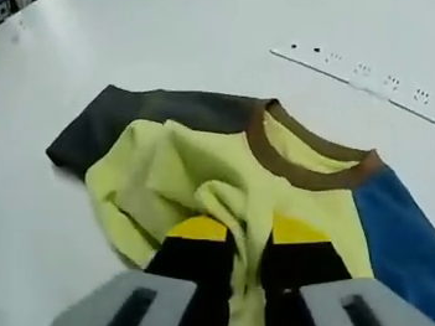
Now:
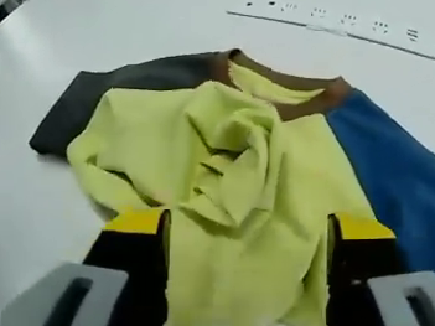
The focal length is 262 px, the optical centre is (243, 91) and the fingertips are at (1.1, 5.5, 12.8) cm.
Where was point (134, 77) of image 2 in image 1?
[165, 106]
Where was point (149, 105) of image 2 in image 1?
[176, 146]
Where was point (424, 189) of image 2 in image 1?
[429, 277]
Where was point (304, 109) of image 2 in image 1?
[333, 181]
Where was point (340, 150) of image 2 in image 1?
[360, 230]
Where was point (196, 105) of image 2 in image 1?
[225, 157]
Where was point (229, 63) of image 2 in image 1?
[265, 115]
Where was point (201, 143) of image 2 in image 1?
[224, 201]
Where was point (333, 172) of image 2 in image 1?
[349, 252]
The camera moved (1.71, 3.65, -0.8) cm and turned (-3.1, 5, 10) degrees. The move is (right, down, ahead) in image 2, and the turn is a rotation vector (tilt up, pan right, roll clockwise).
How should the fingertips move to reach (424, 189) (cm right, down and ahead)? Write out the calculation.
Match in image 1: (429, 277)
Lens distortion: too large to triangulate
Depth ≈ 14.9 cm
Right of the camera ≈ 13.3 cm
Down from the camera ≈ 7.1 cm
Offset = (right, down, depth) - fingertips = (13.3, 7.1, 14.9) - (1.1, 5.5, 12.8) = (12.2, 1.6, 2.1) cm
If I closed now, would that point be between the fingertips? no
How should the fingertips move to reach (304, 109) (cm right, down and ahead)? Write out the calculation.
Match in image 1: (333, 181)
Lens distortion: too large to triangulate
Depth ≈ 22.2 cm
Right of the camera = (x - centre x) · depth / focal length = (304 - 243) · 22.2 / 262 = 5.2 cm
Down from the camera = (y - centre y) · depth / focal length = (109 - 91) · 22.2 / 262 = 1.5 cm
Offset = (right, down, depth) - fingertips = (5.2, 1.5, 22.2) - (1.1, 5.5, 12.8) = (4.1, -4.0, 9.4) cm
If I closed now, would that point be between the fingertips? no
